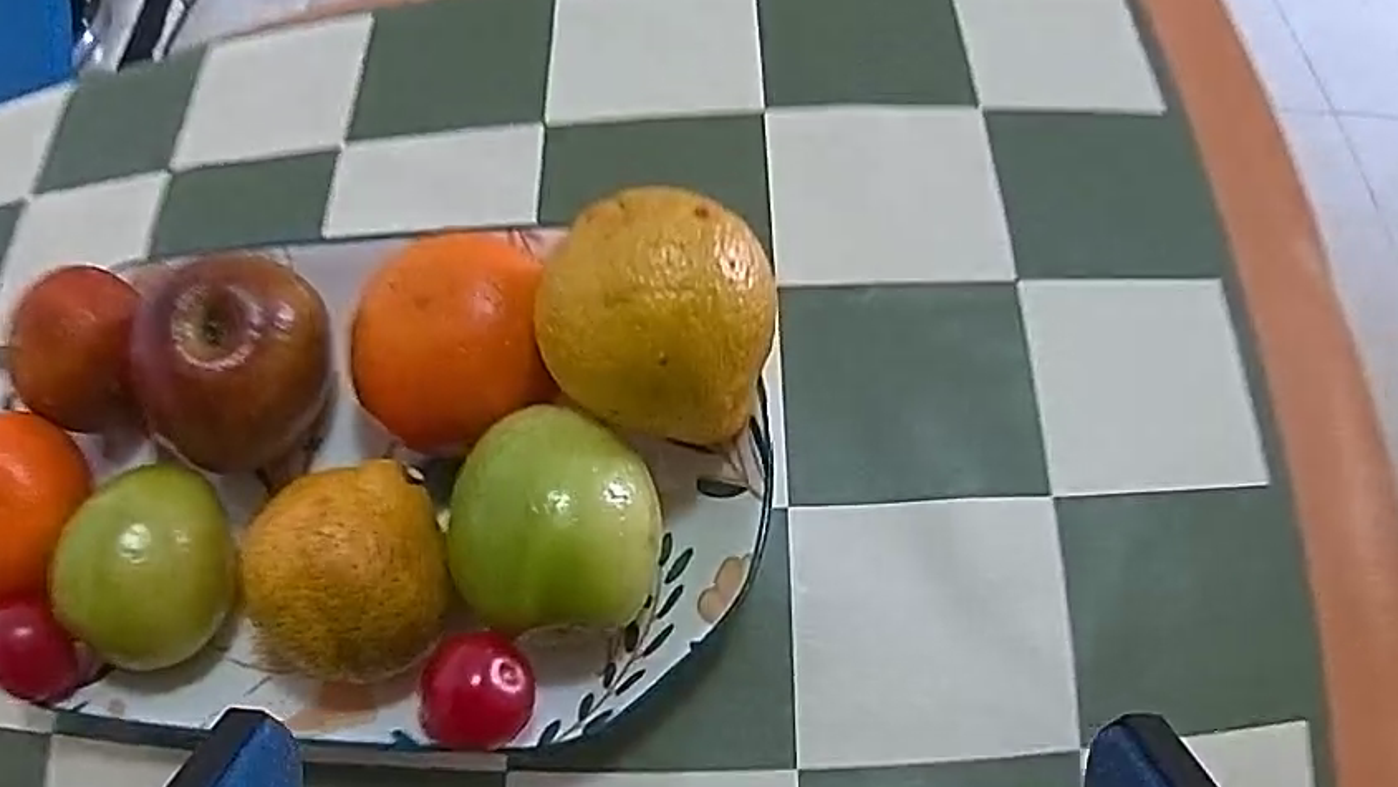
Operator: Please state which is smaller in reality, the dark red apple at (x=231, y=347) or the small red fruit at (x=479, y=690).
Robot: The small red fruit
Operator: Which way must the small red fruit at (x=479, y=690) move to reach the dark red apple at (x=231, y=347), left or right?
Robot: Left
Operator: Getting the dark red apple at (x=231, y=347) to the fruit plate at (x=598, y=675) means moving it which way on screen, right or left?
Robot: Right
